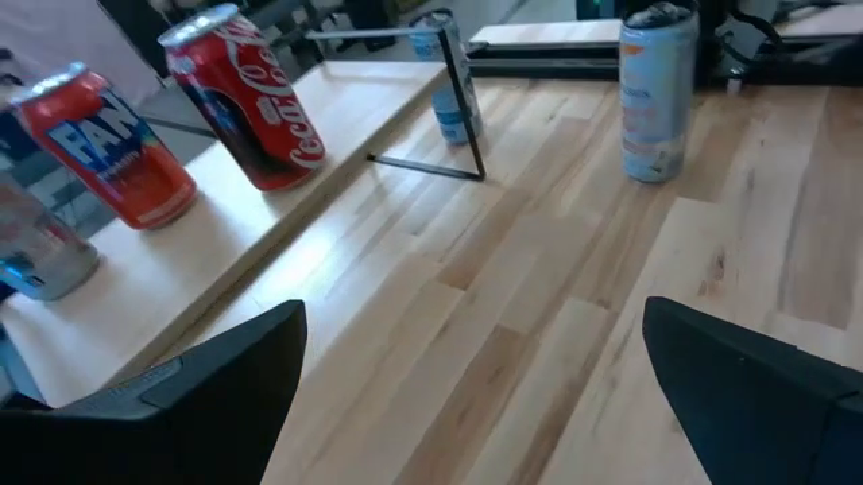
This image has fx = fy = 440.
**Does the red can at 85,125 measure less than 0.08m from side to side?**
Yes

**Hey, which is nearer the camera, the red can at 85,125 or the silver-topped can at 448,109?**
red can

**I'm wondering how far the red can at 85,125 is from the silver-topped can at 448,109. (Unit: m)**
0.372

